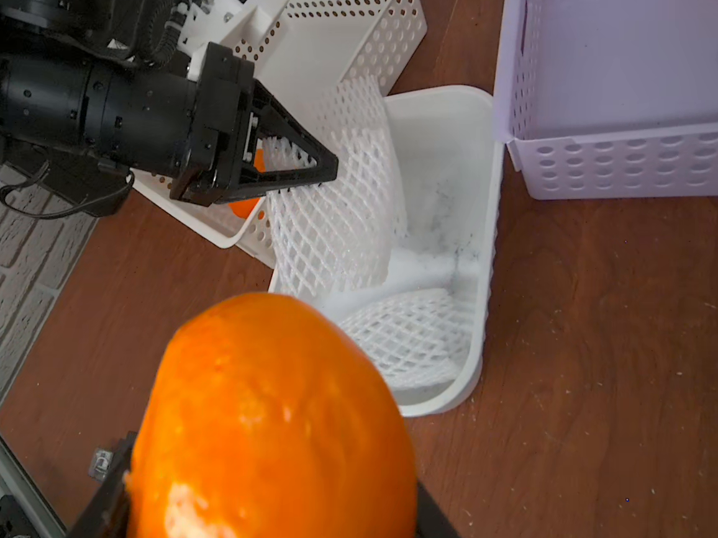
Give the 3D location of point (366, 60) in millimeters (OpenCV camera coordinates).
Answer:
(5, -192, 408)

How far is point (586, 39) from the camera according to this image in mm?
394

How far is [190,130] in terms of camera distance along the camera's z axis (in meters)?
0.20

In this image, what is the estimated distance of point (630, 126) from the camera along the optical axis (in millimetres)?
352

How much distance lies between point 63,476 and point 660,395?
55.4 centimetres

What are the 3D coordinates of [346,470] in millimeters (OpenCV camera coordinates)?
(-3, 28, 68)

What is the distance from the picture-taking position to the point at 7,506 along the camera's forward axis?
0.45m

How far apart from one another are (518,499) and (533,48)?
32.0 cm

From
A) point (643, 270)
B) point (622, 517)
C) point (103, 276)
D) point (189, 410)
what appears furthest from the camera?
point (103, 276)

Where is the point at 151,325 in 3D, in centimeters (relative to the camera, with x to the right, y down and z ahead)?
(-25.7, 6.6, 48.1)

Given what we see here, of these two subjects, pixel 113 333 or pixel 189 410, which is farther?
pixel 113 333

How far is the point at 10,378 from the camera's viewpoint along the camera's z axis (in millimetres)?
612

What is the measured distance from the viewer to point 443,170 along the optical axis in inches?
15.50

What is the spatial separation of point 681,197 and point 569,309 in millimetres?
97

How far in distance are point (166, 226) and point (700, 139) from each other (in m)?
0.53

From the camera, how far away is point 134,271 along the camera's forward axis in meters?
0.53

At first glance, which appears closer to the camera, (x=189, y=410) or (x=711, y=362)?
(x=189, y=410)

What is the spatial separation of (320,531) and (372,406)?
0.064 feet

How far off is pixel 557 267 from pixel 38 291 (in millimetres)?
744

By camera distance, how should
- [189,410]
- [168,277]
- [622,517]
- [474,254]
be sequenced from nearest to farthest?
[189,410] < [622,517] < [474,254] < [168,277]

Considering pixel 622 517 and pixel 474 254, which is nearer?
pixel 622 517

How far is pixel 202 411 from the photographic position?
6.5 centimetres

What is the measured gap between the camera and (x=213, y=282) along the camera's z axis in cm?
46.6
